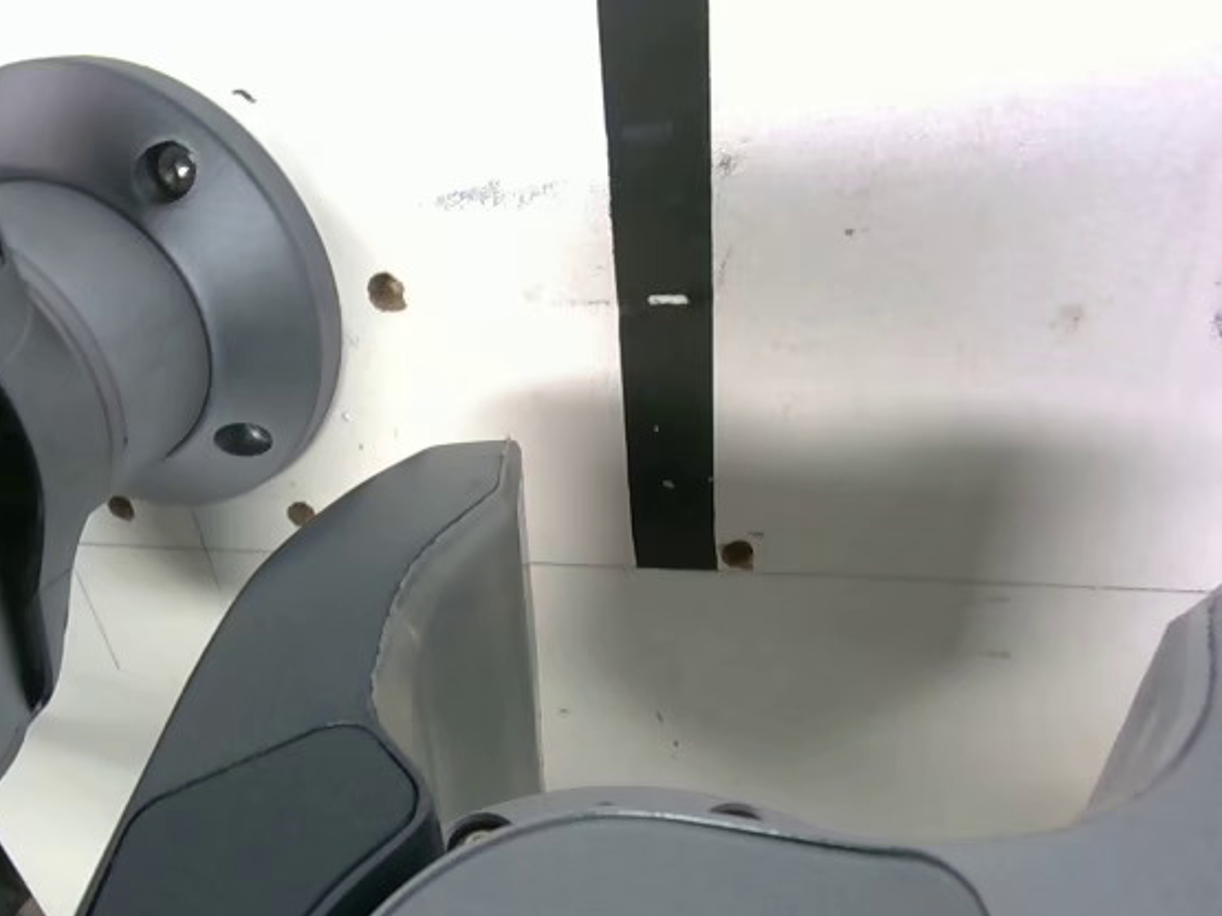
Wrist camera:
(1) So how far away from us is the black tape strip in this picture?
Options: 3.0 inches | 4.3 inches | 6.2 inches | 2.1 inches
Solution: 6.2 inches
